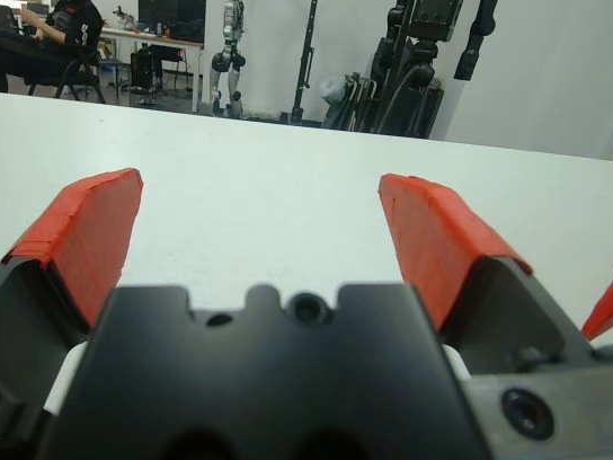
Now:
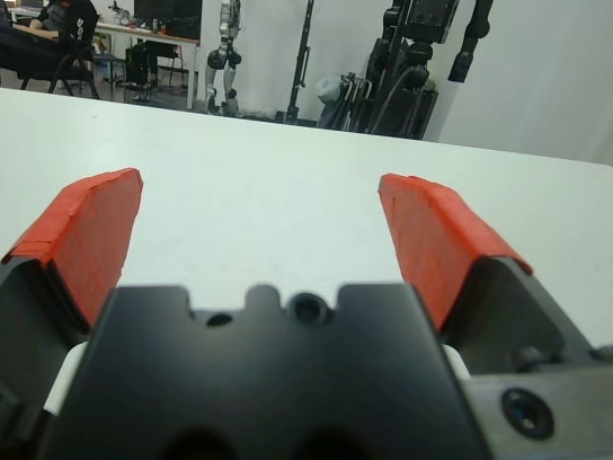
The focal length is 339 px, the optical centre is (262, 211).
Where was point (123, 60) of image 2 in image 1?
[128, 64]
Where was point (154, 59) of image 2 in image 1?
[159, 63]
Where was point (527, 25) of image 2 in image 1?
[533, 21]
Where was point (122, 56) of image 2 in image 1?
[127, 61]
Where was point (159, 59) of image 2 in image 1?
[163, 62]
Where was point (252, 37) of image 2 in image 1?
[256, 39]
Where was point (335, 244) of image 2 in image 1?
[339, 244]
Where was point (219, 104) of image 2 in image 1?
[223, 106]
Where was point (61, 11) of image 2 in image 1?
[67, 17]
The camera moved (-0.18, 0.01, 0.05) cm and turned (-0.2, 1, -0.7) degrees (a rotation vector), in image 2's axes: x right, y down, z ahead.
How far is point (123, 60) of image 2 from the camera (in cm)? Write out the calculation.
Same point in image 1: (128, 64)
Lens distortion: small
Corrected for the turn = (128, 64) rotated by (0.2, -1, 0.7) degrees = (123, 60)
Parallax in x = 123 - 123 = 0 px, too small to triangulate
Depth by eye ≈ 359.8 cm
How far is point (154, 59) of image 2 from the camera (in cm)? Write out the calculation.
Same point in image 1: (159, 63)
Lens distortion: small
Corrected for the turn = (159, 63) rotated by (0.2, -1, 0.7) degrees = (154, 59)
Parallax in x = 154 - 154 = 0 px, too small to triangulate
Depth by eye ≈ 368.8 cm
